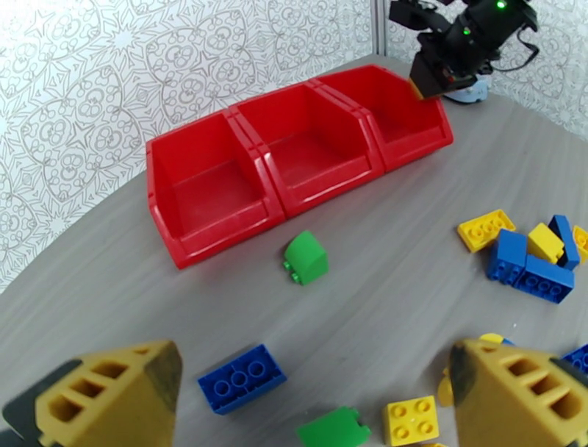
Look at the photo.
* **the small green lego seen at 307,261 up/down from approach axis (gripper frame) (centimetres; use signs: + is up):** -7.5
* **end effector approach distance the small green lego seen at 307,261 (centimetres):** 16.1
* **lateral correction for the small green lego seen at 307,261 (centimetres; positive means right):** -0.2
